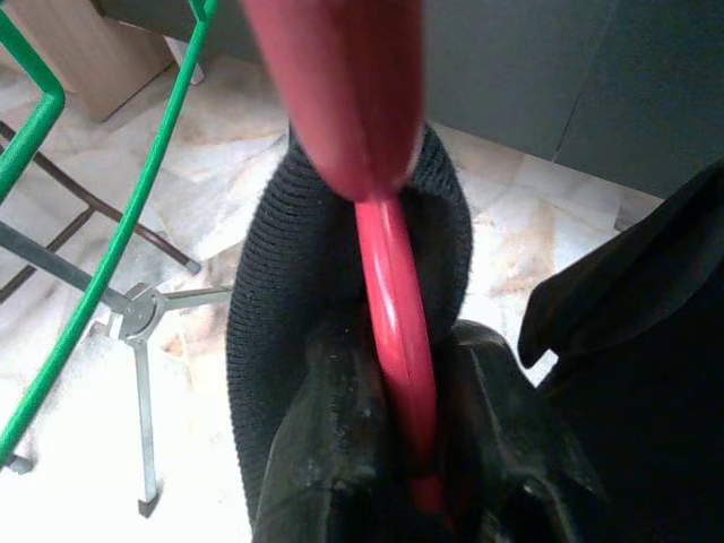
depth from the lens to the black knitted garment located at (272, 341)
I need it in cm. Depth: 10 cm.
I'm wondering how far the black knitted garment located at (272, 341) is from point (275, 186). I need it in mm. It comes to 35 mm.
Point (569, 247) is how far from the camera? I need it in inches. 37 in, roughly.
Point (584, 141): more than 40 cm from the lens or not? Yes.
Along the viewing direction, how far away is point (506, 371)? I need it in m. I'd estimate 0.07 m.
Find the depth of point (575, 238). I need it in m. About 0.95 m from the camera.
